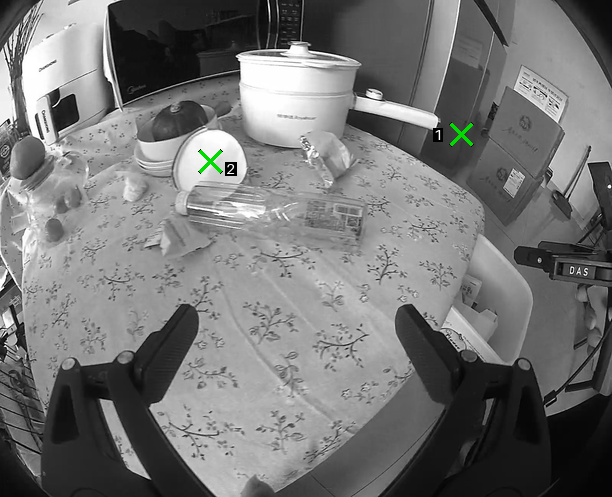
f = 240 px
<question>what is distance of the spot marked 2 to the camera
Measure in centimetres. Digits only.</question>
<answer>29.4</answer>
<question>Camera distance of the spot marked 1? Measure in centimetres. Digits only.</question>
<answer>58.6</answer>
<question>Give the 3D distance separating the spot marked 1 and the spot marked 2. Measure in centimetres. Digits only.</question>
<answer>76.9</answer>
